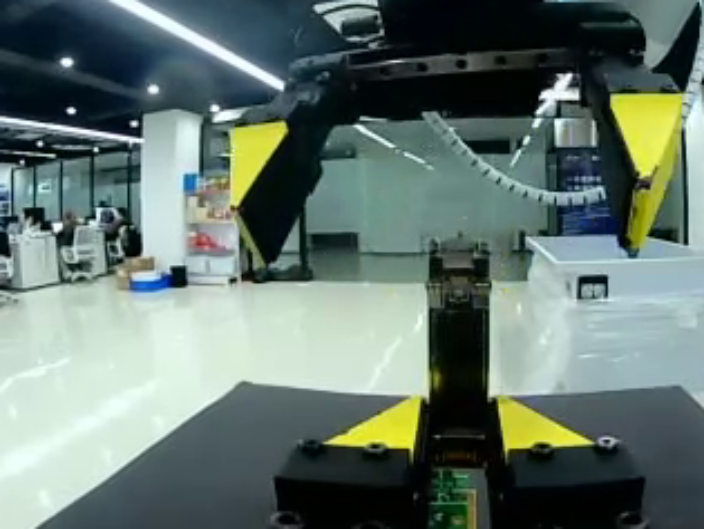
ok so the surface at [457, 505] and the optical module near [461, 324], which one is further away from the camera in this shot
The surface at [457, 505] sits farther back.
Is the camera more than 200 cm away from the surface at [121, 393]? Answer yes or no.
yes
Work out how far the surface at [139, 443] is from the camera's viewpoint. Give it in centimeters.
Approximately 202.8 cm.
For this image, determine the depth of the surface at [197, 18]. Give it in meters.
I'd estimate 3.601 m.
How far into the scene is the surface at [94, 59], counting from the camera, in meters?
About 4.259 m from the camera.
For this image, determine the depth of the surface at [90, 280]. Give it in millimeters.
The camera is 6374 mm from the surface at [90, 280].
